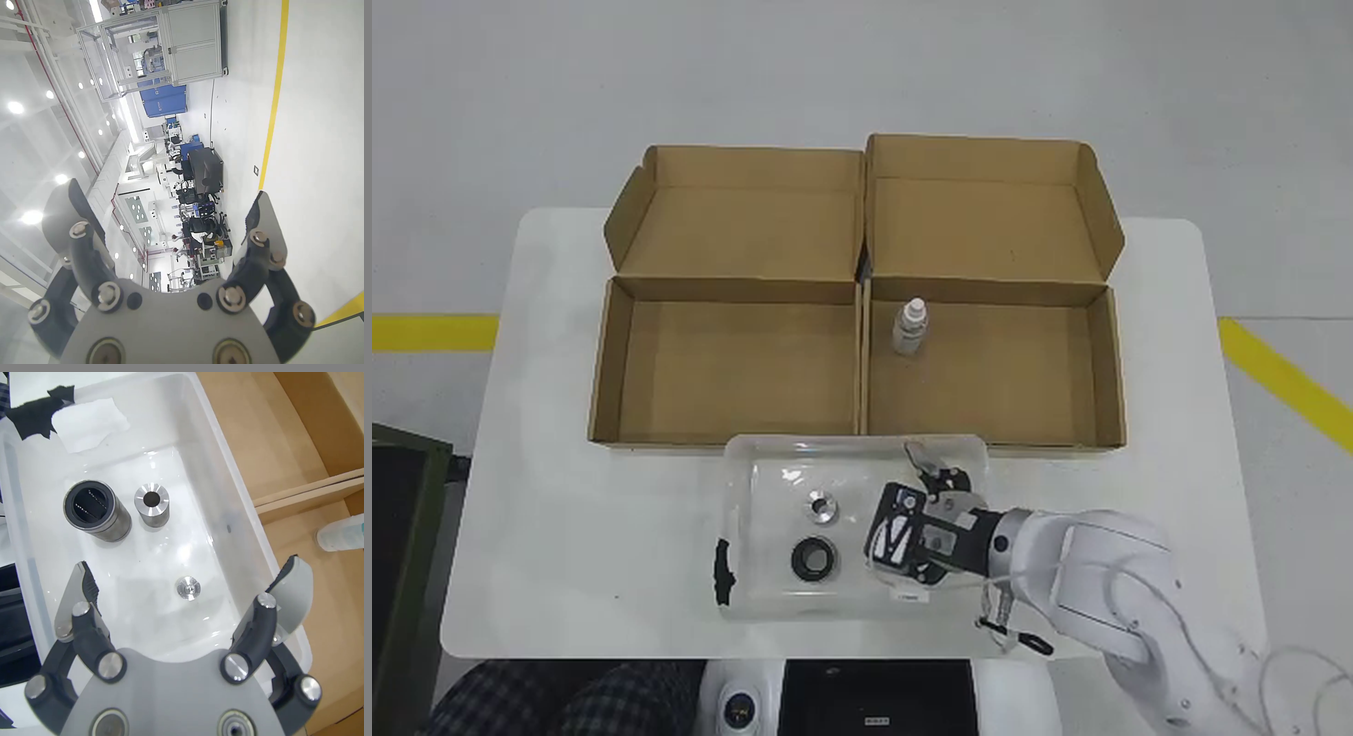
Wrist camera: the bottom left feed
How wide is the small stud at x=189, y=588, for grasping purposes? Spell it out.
thirty-four millimetres
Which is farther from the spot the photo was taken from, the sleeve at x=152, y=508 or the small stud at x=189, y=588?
the small stud
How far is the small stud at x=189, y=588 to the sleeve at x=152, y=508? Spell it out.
one hundred fourteen millimetres
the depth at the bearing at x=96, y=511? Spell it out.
one hundred ninety-nine millimetres
